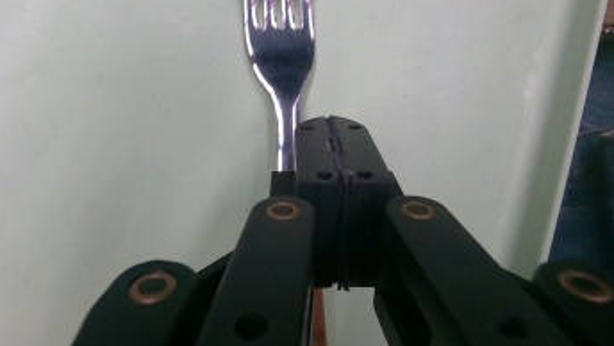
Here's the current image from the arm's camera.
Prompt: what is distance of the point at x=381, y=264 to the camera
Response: 8.1cm.

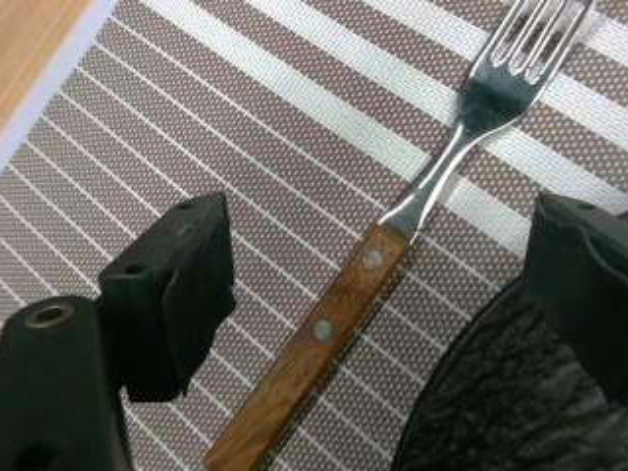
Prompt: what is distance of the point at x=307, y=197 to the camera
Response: 15.0cm.

